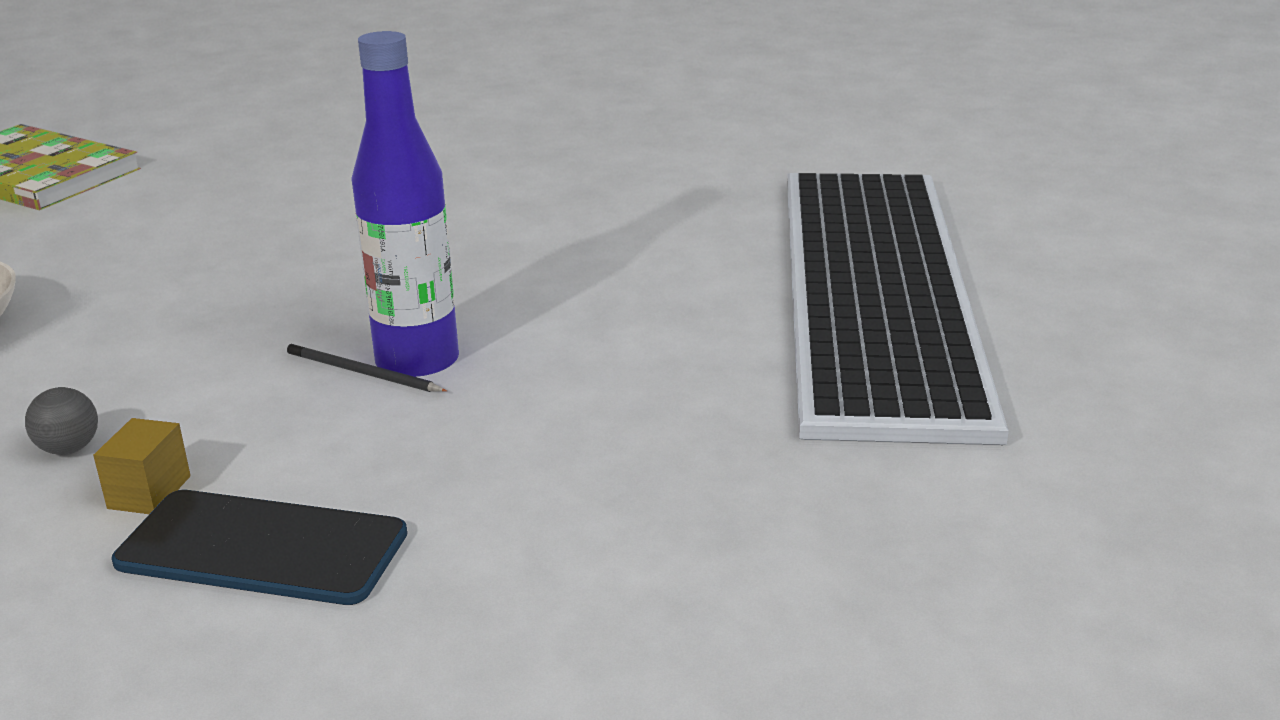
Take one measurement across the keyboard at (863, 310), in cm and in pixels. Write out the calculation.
Physical size ~ 13.1 cm
Opposite edges: (793, 314), (970, 305)
Size in the image = sqrt((970 - 793)**2 + (314 - 305)**2) = 177 px
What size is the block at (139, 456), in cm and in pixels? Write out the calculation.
Physical size ~ 6.0 cm
Opposite edges: (131, 418), (152, 510)
Size in the image = sqrt((152 - 131)**2 + (510 - 418)**2) = 94 px
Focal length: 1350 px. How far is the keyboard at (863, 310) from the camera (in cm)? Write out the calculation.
Distance = focal length * physical size / size in the image = 1350 * 13.1 / 177 = 99.9 cm
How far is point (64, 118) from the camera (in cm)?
143.8
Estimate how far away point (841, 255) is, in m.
1.063
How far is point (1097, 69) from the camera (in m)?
1.530
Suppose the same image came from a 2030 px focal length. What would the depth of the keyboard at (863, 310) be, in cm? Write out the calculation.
Distance = focal length * physical size / size in the image = 2030 * 13.1 / 177 = 150.2 cm
